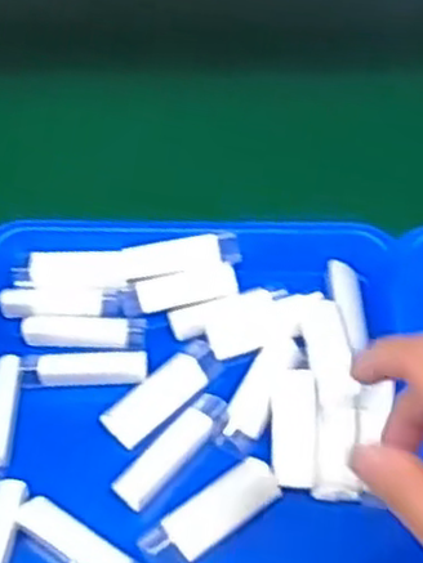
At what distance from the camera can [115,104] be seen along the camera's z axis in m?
2.016

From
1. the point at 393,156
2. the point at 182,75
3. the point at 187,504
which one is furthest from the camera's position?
the point at 182,75

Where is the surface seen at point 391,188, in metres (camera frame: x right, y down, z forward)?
(0.395, -0.206, 1.846)

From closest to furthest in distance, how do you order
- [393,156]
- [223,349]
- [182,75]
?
1. [223,349]
2. [393,156]
3. [182,75]

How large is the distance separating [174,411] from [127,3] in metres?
1.611

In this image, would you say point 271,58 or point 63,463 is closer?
point 63,463

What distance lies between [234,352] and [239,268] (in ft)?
0.171

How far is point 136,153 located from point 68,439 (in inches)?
66.44

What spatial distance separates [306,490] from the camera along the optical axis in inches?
16.48

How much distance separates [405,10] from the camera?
1959 mm

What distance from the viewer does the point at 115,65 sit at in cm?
195.1

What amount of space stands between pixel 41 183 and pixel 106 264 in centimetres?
159.6

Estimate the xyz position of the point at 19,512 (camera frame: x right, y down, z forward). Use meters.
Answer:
(-0.090, 0.107, 0.403)

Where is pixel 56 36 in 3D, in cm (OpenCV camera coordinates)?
(-36.7, -57.8, 189.8)

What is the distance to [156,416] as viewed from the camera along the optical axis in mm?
440

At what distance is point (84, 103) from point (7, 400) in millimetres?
1642

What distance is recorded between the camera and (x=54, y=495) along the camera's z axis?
1.351 feet

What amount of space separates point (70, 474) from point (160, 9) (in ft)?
5.521

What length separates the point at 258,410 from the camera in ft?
1.439

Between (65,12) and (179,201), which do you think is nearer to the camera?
(65,12)

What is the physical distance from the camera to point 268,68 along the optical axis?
1.970 m

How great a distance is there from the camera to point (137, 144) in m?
2.064

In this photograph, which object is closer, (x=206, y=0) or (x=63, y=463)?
(x=63, y=463)
